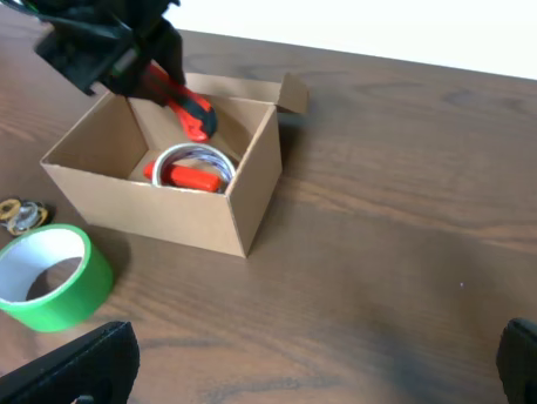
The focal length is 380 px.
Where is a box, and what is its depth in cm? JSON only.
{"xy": [127, 129], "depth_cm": 45.8}
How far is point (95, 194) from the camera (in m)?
0.369
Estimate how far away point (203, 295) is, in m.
0.374
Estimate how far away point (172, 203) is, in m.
0.348
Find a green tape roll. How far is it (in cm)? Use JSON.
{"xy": [56, 242], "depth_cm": 37.6}
